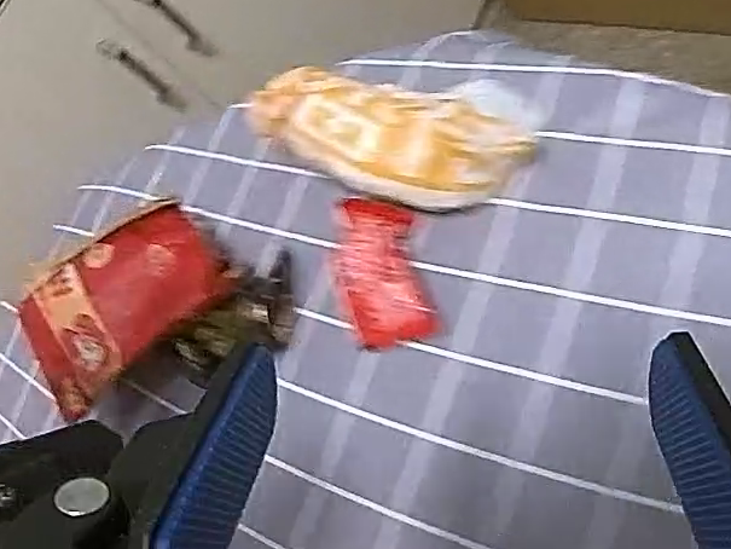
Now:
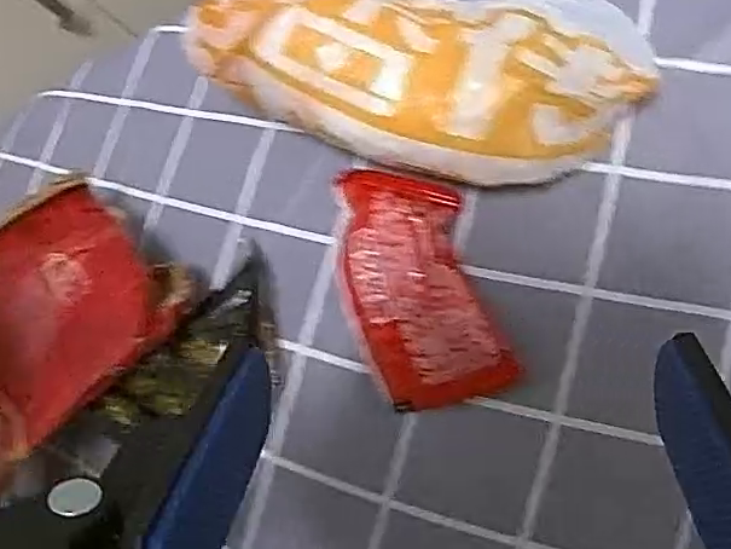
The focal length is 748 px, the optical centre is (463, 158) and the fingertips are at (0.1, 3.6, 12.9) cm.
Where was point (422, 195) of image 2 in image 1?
[390, 214]
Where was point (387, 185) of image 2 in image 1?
[369, 208]
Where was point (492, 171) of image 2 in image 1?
[427, 198]
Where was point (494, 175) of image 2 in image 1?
[429, 202]
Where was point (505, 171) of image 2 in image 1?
[435, 199]
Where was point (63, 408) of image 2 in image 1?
[149, 341]
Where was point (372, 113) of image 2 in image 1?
[358, 161]
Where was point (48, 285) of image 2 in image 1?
[148, 265]
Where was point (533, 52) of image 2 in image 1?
[453, 125]
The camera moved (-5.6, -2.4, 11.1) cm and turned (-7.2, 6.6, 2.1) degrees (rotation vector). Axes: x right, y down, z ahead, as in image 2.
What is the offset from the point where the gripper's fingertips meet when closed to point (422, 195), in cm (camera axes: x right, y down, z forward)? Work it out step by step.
In image 1: (390, 214)
Lens distortion: small
With the camera's turn undone = (390, 214) rotated by (7.2, -6.6, -2.1) degrees = (302, 124)
Disparity in x = 302 − 422 = -120 px
Pixels from centre = 302 − 463 = -161 px
Depth = (focal length × move right − pixels from centre × move ahead) ÷ disparity = (748 × (-5.6) − (-161) × 11.1) ÷ (-120) = (-4188.8 − (-1787.1)) ÷ (-120) = -2401.7 ÷ (-120) = 20.0 cm
Right of the camera = (x − centre x) × depth ÷ focal length = (422 − 463) × 20.0 ÷ 748 = -1.1 cm
Down from the camera = (y − centre y) × depth ÷ focal length = (195 − 158) × 20.0 ÷ 748 = 1.0 cm
Offset = (right, down, depth) − fingertips = (-1.1, 1.0, 20.0) − (0.1, 3.6, 12.9) = (-1.2, -2.6, 7.1) cm
Would the fingertips close on that exact spot? no
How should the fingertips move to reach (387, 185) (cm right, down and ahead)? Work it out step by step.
In image 1: (369, 208)
Lens distortion: small
With the camera's turn undone = (369, 208) rotated by (7.2, -6.6, -2.1) degrees = (280, 119)
Disparity in x = 280 − 387 = -107 px
Pixels from centre = 280 − 463 = -183 px
Depth = (focal length × move right − pixels from centre × move ahead) ÷ disparity = (748 × (-5.6) − (-183) × 11.1) ÷ (-107) = (-4188.8 − (-2031.3)) ÷ (-107) = -2157.5 ÷ (-107) = 20.2 cm
Right of the camera = (x − centre x) × depth ÷ focal length = (387 − 463) × 20.2 ÷ 748 = -2.1 cm
Down from the camera = (y − centre y) × depth ÷ focal length = (185 − 158) × 20.2 ÷ 748 = 0.7 cm
Offset = (right, down, depth) − fingertips = (-2.1, 0.7, 20.2) − (0.1, 3.6, 12.9) = (-2.2, -2.9, 7.3) cm
Would the fingertips close on that exact spot? no
